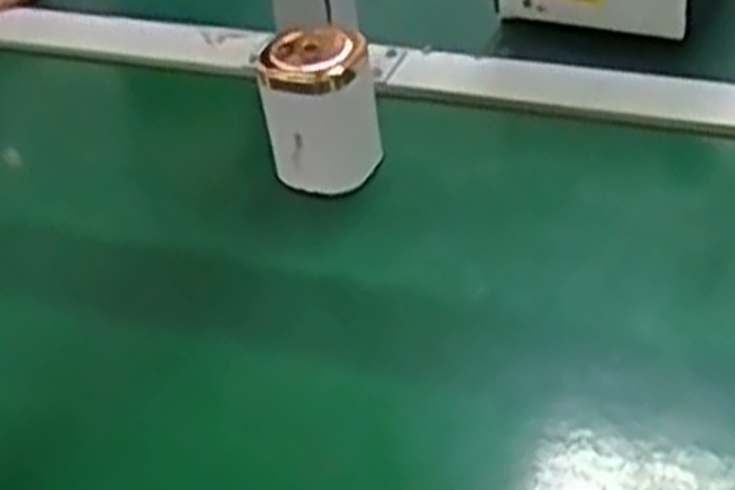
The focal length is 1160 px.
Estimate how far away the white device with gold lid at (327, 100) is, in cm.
64.9
